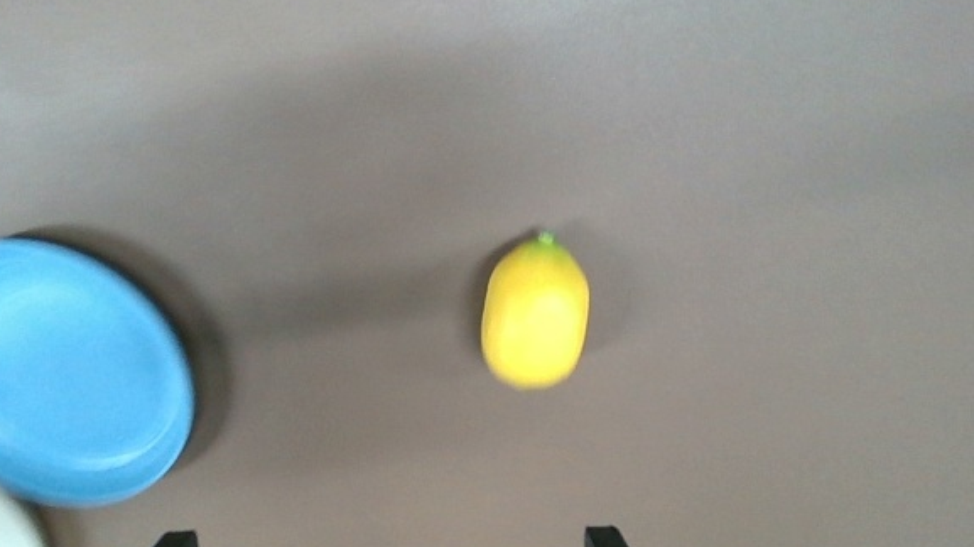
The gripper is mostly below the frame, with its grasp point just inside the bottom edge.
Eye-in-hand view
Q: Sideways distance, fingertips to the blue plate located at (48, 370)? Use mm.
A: 256 mm to the left
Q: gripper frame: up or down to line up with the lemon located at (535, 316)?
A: up
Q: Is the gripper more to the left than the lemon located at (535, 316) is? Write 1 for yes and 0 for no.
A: 1
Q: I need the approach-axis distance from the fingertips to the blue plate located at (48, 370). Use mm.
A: 287 mm
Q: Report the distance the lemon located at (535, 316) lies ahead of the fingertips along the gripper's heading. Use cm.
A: 18.5 cm
